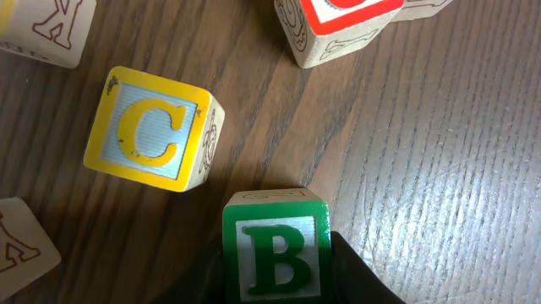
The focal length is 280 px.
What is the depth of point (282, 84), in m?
0.11
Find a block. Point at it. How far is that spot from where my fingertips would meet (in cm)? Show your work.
Where the fingertips would meet: at (269, 249), depth ≈ 9.5 cm
Block: at (156, 129), depth ≈ 7.6 cm
Forward = object depth - fingertip depth = 7.6 - 9.5 = -1.9 cm
Right of the fingertips ≈ -3.1 cm
Down from the fingertips ≈ -4.0 cm
Straight-line distance = √(forward² + right² + down²) = √((-1.9)² + (-3.1)² + (-4.0)²) = 5.4 cm
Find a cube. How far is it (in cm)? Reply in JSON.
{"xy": [44, 24], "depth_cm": 8.6}
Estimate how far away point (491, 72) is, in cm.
11.4
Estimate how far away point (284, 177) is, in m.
0.11
